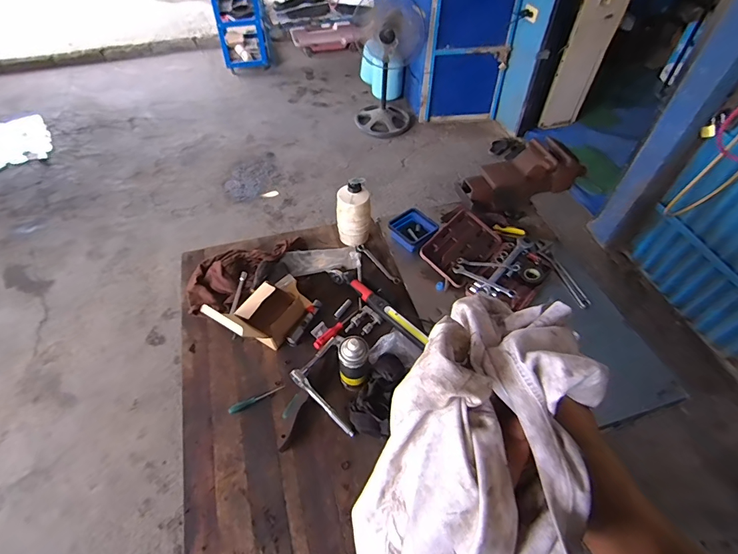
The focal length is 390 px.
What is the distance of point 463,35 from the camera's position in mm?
2294

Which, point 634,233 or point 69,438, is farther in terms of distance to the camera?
point 634,233

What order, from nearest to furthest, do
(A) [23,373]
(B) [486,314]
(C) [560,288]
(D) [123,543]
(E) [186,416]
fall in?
1. (B) [486,314]
2. (E) [186,416]
3. (C) [560,288]
4. (D) [123,543]
5. (A) [23,373]

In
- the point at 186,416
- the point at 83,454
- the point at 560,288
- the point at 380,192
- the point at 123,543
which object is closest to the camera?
the point at 186,416

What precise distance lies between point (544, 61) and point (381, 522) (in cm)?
258.0

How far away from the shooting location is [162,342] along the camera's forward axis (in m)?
1.773

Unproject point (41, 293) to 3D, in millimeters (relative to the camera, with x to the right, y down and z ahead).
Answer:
(-1573, 78, 1883)

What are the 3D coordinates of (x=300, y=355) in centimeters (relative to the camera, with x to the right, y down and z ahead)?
(-16.9, 19.3, 96.9)

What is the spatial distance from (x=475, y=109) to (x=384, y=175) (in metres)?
0.826

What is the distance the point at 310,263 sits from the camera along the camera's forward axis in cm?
112.1

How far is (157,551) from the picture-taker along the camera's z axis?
1312 millimetres

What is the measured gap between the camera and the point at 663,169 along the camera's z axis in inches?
63.57

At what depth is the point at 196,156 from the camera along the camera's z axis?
2501 millimetres

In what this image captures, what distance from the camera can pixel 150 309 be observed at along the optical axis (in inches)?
73.45

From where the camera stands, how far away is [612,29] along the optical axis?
2.183m

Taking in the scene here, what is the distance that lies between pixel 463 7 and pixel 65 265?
2.505 m

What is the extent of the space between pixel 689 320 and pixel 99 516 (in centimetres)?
243.6

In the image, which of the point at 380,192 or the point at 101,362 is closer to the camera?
the point at 101,362

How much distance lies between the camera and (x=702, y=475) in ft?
4.535

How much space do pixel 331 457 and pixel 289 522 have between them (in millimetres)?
140

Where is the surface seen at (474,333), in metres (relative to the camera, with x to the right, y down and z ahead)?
(0.080, 0.042, 0.295)

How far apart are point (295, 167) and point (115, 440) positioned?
167.0 centimetres

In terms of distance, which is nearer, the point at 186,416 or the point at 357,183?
the point at 186,416
